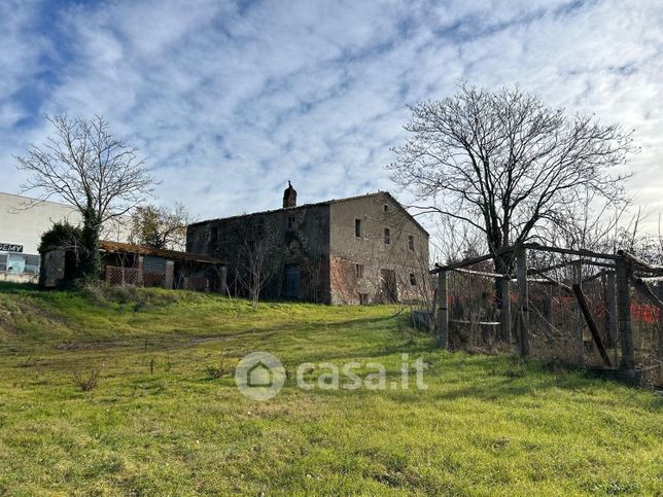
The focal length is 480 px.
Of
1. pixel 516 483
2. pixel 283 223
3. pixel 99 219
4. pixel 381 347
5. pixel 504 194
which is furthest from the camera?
pixel 283 223

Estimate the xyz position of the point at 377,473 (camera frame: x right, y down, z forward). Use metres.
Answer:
(0.38, 1.86, 3.97)

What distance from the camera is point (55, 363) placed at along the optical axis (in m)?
10.1

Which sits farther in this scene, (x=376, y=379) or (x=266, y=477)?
(x=376, y=379)

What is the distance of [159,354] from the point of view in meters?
10.9

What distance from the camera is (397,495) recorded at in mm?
3555

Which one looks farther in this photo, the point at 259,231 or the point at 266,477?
the point at 259,231

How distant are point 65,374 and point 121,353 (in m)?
2.55

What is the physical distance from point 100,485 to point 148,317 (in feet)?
50.0

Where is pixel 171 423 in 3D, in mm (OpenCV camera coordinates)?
(-1804, 1972, 5414)

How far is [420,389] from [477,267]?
24.5 feet

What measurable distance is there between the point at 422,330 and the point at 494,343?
3065 millimetres

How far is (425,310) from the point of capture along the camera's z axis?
14.5 m

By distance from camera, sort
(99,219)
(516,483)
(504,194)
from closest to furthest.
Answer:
(516,483), (504,194), (99,219)

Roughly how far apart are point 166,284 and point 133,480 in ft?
75.4

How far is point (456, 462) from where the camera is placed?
4.14 meters

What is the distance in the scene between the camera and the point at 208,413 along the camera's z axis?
580 centimetres

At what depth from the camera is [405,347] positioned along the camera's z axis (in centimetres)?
1109

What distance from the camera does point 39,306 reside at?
18156 millimetres

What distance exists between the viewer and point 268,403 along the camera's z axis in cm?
626

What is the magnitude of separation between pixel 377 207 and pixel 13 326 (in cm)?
2128

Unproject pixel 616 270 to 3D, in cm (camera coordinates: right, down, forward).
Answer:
(481, 37, 812)

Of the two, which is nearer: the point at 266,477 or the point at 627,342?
the point at 266,477
